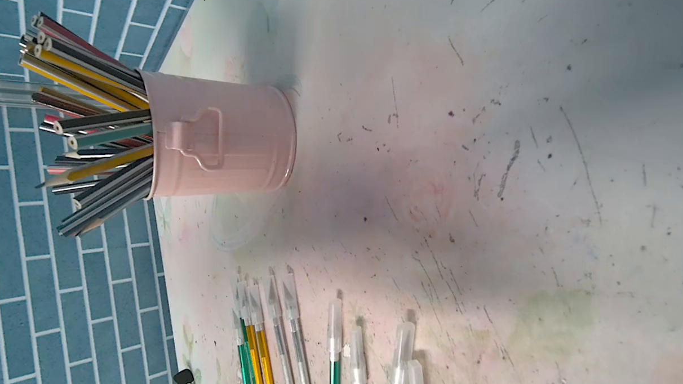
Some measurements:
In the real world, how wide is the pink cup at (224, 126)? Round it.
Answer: Around 11 centimeters
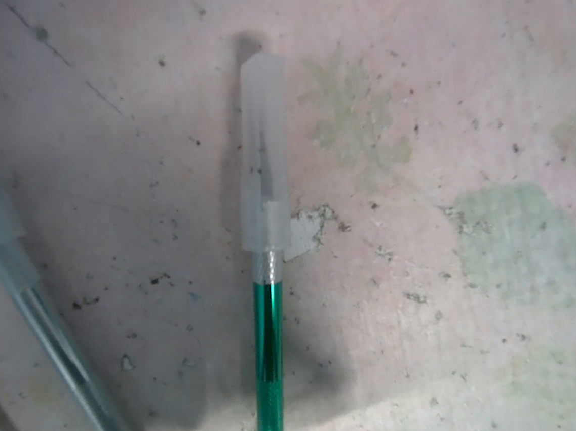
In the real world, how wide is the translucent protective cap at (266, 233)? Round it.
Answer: Around 1 centimeter
